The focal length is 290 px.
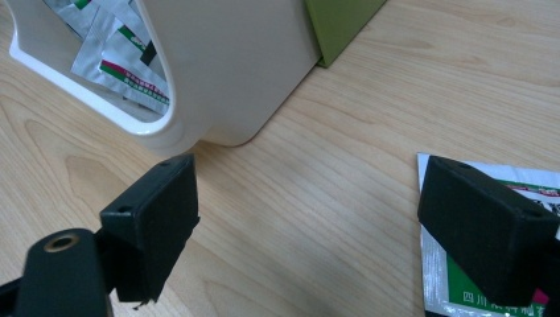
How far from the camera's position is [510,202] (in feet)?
0.217

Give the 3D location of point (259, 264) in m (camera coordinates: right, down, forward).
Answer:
(-0.009, 0.050, 0.135)

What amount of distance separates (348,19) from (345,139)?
9.1 cm

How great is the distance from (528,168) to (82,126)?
0.905 ft

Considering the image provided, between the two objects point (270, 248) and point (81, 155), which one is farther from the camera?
point (81, 155)

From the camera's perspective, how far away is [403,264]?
0.427ft

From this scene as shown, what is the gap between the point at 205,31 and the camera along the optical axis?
0.109 m

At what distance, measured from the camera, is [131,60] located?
14.0 centimetres

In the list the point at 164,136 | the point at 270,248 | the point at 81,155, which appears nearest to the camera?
the point at 164,136

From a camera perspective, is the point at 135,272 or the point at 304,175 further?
the point at 304,175

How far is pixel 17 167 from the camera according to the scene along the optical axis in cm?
18.3

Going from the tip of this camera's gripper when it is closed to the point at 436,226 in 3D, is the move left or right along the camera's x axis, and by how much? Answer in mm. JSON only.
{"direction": "right", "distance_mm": 40}

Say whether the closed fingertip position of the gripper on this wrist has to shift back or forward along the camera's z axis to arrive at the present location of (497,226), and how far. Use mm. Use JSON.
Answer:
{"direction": "back", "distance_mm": 45}

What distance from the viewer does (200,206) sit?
15.6 cm

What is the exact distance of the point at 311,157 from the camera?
0.168 meters

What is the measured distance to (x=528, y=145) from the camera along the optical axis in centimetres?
16.0

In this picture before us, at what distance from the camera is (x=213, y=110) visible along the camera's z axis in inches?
5.25

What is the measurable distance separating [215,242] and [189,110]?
2.62 inches

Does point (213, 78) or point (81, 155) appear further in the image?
point (81, 155)

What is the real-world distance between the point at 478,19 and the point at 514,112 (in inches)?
4.17

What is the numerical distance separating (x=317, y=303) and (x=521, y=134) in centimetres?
15.2

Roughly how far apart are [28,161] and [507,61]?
332mm

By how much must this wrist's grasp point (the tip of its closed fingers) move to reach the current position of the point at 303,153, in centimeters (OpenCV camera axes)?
(0.5, -0.9, 5.8)

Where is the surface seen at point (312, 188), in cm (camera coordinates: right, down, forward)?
(1.8, 1.6, 15.7)

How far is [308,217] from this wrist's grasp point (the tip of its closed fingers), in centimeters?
4.3

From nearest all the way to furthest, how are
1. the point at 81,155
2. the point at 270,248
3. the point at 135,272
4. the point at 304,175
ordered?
1. the point at 135,272
2. the point at 270,248
3. the point at 304,175
4. the point at 81,155

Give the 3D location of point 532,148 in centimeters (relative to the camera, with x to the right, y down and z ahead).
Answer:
(14.2, -0.5, 15.9)
